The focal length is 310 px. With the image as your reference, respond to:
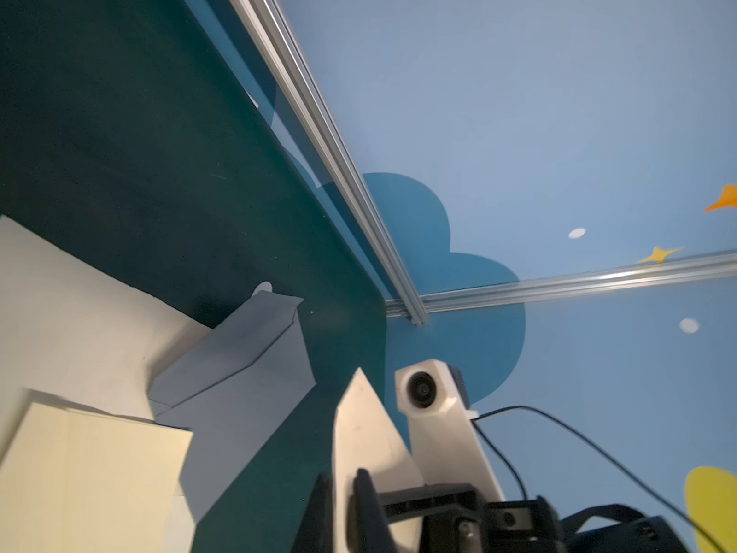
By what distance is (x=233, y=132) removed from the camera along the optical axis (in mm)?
342

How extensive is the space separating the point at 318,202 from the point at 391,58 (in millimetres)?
214

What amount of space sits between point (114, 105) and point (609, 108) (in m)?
0.521

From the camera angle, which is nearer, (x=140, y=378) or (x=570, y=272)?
(x=140, y=378)

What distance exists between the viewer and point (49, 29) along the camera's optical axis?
19.2 cm

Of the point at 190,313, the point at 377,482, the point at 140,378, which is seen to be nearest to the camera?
the point at 377,482

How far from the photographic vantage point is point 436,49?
363mm

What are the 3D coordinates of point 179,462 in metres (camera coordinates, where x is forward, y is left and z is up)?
(0.222, 0.149, -0.137)

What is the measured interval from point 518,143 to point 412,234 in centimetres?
21.6

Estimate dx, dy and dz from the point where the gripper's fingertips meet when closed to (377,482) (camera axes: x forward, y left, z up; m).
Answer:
(0.024, -0.011, -0.018)

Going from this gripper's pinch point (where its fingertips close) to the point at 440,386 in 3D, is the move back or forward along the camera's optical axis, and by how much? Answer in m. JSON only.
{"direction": "forward", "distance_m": 0.088}

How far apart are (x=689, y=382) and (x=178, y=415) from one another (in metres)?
0.791

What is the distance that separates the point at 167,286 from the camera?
238mm

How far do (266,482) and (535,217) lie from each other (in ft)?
1.801

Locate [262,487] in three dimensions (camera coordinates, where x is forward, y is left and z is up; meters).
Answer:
(0.301, 0.111, -0.206)

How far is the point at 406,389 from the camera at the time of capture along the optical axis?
19.1cm

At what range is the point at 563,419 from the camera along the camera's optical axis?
0.597m

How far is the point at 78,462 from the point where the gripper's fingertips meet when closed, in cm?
18.8

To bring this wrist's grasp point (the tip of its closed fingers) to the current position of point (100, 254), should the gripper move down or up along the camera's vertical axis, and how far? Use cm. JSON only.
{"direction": "up", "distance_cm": 7.1}

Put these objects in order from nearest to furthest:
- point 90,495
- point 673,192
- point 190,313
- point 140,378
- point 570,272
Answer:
point 90,495 → point 140,378 → point 190,313 → point 673,192 → point 570,272

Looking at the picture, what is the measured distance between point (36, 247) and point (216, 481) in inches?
8.38

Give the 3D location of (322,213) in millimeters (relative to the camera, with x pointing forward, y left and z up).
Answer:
(517, 79, 95)

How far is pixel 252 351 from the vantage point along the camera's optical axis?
12.48 inches

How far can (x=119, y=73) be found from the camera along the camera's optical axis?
0.755 ft

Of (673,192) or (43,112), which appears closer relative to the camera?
(43,112)

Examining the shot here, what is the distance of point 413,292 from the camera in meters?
0.686

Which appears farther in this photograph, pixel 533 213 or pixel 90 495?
pixel 533 213
